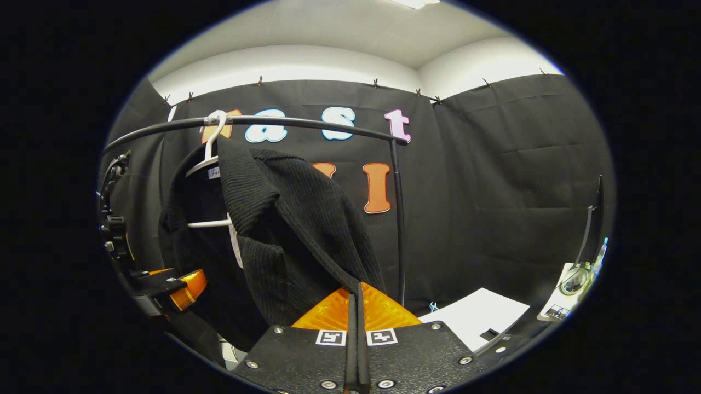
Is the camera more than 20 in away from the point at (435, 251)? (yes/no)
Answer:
yes
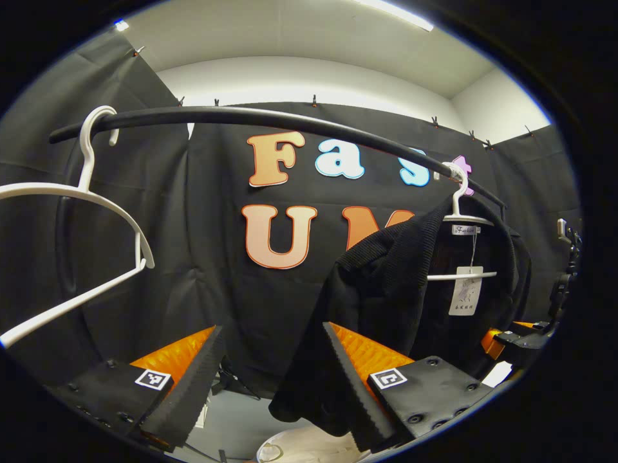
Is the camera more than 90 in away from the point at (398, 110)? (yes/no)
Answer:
no
